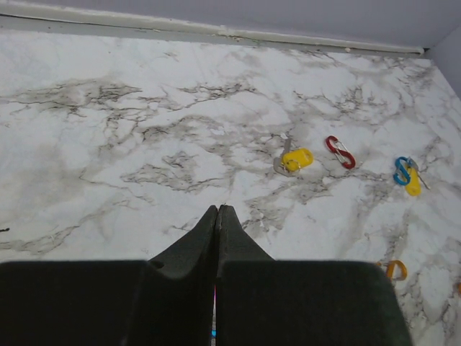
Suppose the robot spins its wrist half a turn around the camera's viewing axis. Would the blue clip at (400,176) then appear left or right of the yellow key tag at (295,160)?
left
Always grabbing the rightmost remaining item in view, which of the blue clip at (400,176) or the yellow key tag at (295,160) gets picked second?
the yellow key tag
